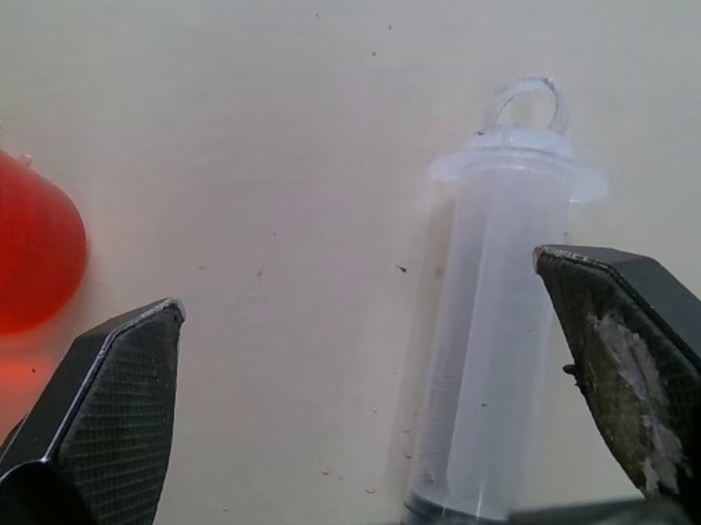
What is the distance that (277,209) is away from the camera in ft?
0.672

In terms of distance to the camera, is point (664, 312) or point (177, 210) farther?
point (177, 210)

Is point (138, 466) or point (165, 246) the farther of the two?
point (165, 246)

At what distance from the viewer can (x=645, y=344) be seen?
7.1 centimetres

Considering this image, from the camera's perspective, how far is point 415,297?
0.640 feet

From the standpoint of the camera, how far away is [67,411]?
0.063 metres

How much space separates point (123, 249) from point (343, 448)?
0.357 feet

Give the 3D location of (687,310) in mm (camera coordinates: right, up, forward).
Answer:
(42, -6, 70)

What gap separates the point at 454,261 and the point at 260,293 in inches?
2.77

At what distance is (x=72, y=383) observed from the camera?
6.7cm

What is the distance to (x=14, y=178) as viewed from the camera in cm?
16.4

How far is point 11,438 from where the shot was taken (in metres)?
0.062

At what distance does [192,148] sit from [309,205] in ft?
0.170

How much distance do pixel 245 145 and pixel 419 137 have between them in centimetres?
6.7

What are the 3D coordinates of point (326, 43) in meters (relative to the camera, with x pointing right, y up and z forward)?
(-0.010, 0.089, 0.222)

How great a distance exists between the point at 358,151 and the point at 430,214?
0.037 m

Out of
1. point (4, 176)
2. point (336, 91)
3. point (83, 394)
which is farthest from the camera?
point (336, 91)

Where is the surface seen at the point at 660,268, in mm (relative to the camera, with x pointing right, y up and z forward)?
(42, -1, 78)

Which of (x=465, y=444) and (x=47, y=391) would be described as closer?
(x=47, y=391)

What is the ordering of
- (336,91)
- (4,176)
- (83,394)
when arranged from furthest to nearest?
(336,91) → (4,176) → (83,394)

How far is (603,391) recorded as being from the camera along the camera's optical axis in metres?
0.082

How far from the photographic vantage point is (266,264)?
20.0 centimetres

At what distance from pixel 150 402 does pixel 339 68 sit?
6.77 inches
